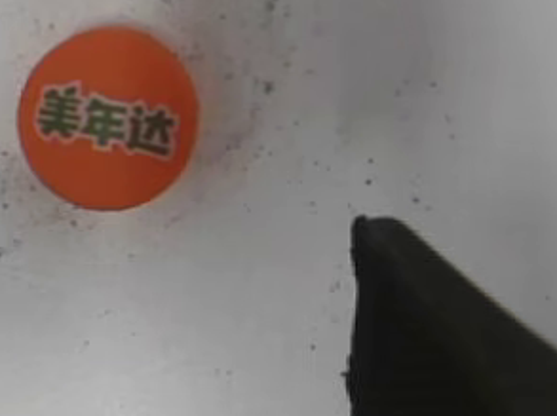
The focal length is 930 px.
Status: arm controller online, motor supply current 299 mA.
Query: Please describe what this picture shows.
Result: The picture shows a round orange object with green Chinese characters on a speckled, pale grey surface, with a dark, pointed shape at the lower right.
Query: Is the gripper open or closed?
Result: Unclear; only one dark finger-like part is visible.
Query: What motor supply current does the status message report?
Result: The status message reports a motor supply current of 299 mA.
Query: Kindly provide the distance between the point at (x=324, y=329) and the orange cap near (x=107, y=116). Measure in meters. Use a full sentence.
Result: Going straight from the point at (x=324, y=329) to the orange cap near (x=107, y=116) covers 0.052 metres.
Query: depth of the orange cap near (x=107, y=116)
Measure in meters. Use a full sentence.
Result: The photo places the orange cap near (x=107, y=116) at a depth of 0.140 metres.
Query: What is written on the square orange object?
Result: The orange object is round, not square; it bears Chinese characters reading 美年达.
